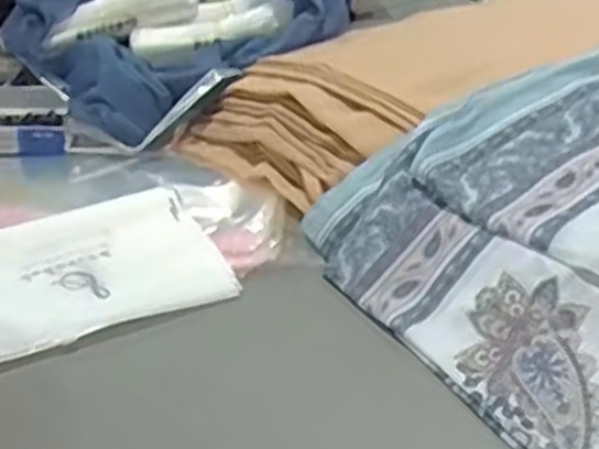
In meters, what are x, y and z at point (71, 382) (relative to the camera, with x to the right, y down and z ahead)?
(-0.168, 0.116, 0.620)

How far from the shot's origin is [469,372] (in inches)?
24.13

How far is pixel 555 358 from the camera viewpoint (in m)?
0.61

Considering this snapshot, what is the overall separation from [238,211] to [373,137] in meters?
0.15

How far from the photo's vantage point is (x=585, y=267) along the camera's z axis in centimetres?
63.1

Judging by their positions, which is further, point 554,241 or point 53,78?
point 53,78

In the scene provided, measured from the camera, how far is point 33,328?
656mm

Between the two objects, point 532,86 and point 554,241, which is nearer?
point 554,241

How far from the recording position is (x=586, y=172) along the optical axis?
702mm

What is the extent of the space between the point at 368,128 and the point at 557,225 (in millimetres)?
221

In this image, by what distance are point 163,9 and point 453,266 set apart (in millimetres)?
544

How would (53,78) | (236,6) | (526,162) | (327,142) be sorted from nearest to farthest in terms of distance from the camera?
(526,162), (327,142), (53,78), (236,6)

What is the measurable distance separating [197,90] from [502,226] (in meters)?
0.37

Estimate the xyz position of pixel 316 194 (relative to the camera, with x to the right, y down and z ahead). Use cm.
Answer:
(1.6, -2.9, 79.9)

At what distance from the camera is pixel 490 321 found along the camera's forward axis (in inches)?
25.16

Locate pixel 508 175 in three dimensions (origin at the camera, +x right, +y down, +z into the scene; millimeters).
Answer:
(178, -42, 722)

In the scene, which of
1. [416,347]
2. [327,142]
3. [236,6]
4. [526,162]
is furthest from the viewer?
[236,6]

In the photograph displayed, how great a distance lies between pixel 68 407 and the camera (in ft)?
1.99

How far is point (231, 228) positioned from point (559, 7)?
0.64 meters

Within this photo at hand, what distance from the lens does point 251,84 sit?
2.981 feet

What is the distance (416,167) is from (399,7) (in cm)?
71.6

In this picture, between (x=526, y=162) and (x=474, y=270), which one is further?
(x=526, y=162)

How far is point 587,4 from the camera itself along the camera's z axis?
1155 mm
